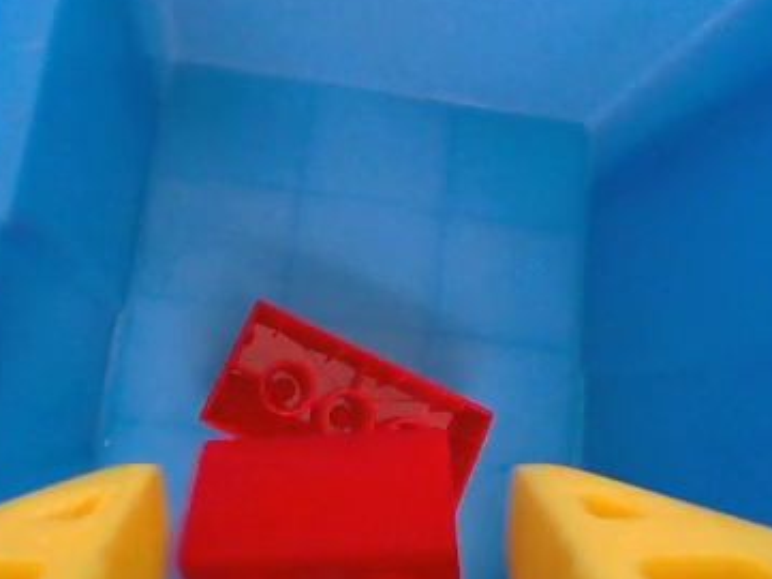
gripper line-up move for the red lego at pixel column 317, row 548: 0.2 centimetres to the left, 0.4 centimetres down
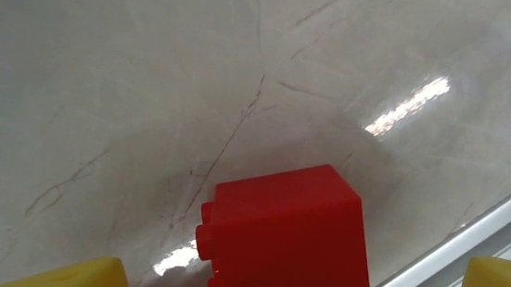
gripper line-up move for the red lego at pixel column 281, row 235: 0.3 centimetres to the left, 1.1 centimetres up
